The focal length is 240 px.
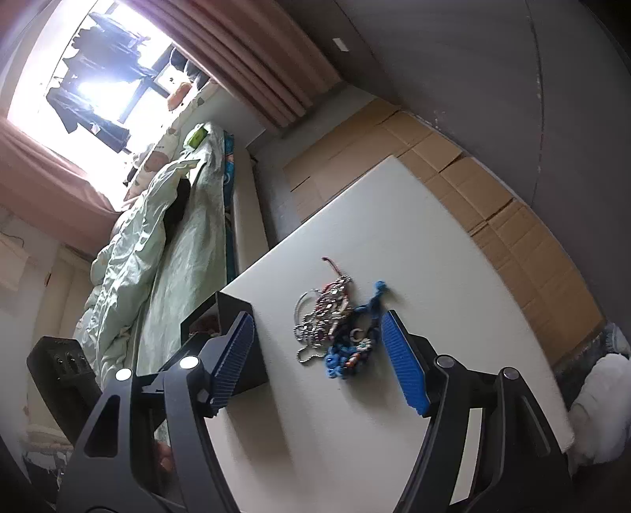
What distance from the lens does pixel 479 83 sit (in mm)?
369

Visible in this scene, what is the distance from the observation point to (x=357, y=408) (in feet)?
0.616

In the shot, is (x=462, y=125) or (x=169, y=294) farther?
(x=462, y=125)

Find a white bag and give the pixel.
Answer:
[600, 403]

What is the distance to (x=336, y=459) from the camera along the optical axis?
0.559ft

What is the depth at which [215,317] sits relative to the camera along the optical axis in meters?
0.315

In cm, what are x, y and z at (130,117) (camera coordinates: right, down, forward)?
(-199.1, -145.9, 170.4)

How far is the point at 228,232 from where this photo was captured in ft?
2.593

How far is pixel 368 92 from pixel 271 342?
144.1 centimetres

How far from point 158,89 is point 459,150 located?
8.744 feet

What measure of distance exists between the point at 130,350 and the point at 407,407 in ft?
2.993

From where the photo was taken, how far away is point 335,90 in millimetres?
1416

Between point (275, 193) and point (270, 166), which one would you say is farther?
point (270, 166)

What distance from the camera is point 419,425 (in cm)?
14.9

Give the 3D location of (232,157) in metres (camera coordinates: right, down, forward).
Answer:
(-0.441, -0.505, 1.159)

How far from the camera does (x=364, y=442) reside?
0.167 m

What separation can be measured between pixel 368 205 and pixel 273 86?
4.479ft

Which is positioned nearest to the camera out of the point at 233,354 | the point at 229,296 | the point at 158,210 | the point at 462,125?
the point at 233,354
